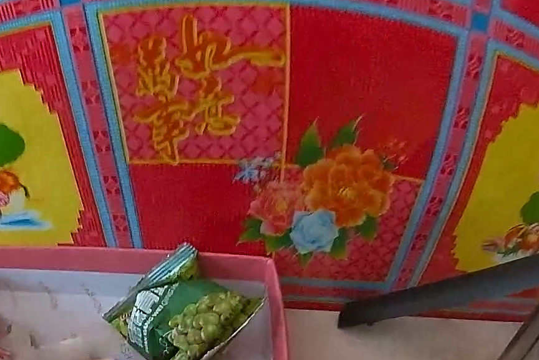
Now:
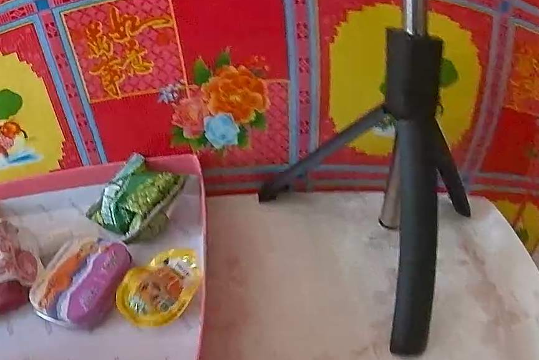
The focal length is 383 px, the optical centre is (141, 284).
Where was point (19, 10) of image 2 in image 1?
[30, 1]
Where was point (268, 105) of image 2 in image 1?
[386, 209]
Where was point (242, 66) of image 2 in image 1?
[370, 150]
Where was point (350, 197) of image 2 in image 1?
[446, 327]
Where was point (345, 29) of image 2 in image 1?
[511, 126]
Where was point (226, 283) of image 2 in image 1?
out of view
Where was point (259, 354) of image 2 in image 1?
out of view
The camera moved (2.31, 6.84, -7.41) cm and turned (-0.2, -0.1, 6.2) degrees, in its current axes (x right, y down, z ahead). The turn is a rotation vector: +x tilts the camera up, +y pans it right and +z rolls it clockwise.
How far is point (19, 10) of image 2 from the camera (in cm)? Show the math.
In image 1: (30, 1)
Lens distortion: too large to triangulate
Estimated depth: about 18.2 cm
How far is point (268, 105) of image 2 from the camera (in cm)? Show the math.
In image 1: (386, 209)
Lens distortion: too large to triangulate
Estimated depth: about 21.5 cm
